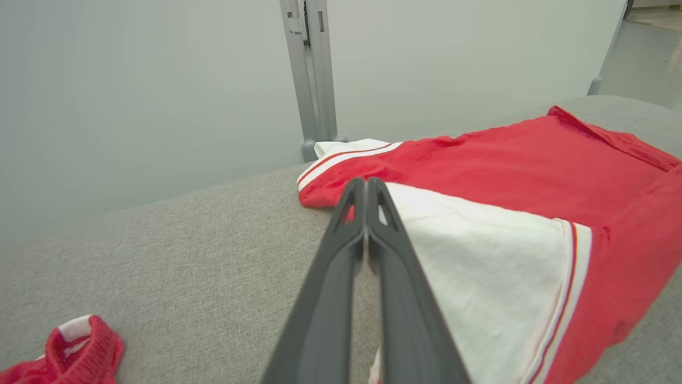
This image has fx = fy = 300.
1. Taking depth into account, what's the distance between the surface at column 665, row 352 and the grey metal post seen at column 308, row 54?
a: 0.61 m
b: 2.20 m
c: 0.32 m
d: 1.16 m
a
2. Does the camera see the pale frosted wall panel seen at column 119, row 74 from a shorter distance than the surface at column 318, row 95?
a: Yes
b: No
a
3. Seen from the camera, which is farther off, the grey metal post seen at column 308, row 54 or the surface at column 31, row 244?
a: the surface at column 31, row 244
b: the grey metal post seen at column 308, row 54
b
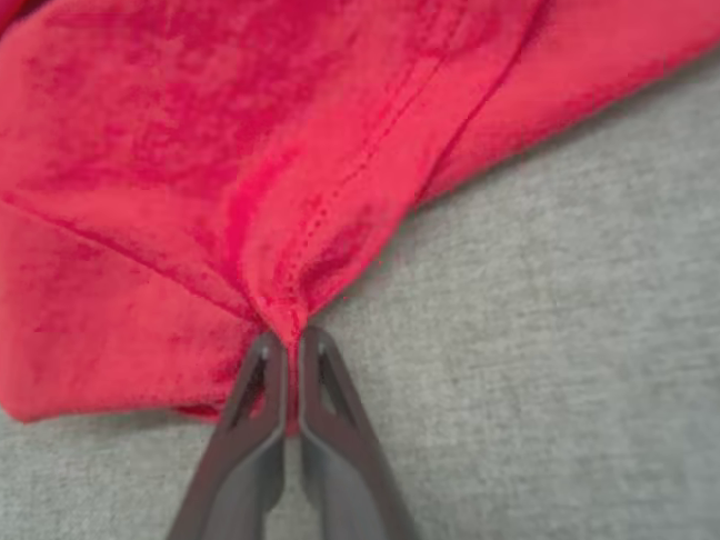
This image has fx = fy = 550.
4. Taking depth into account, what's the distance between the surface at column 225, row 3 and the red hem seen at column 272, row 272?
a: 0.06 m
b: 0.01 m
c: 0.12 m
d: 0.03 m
a
